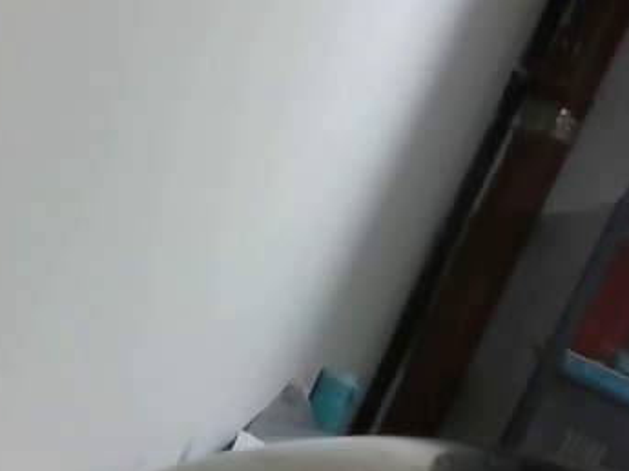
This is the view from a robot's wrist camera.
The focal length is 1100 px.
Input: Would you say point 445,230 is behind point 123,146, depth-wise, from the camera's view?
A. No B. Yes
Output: B.
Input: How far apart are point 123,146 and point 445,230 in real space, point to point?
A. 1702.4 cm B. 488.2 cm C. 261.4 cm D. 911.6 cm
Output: C.
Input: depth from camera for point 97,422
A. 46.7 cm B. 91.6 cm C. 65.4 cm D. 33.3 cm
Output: B.
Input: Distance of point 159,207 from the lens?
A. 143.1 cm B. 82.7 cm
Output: B.
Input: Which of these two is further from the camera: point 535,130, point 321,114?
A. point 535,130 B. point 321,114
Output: A.
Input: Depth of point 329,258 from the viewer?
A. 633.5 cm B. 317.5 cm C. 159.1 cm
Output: C.
